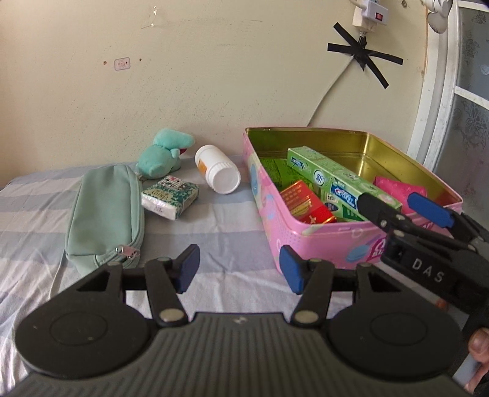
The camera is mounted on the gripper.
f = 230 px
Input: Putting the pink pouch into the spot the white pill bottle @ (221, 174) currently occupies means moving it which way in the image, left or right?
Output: left
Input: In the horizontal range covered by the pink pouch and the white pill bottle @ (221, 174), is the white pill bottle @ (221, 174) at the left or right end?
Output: left
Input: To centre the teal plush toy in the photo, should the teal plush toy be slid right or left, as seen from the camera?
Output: right
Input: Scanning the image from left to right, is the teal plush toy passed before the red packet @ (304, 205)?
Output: yes
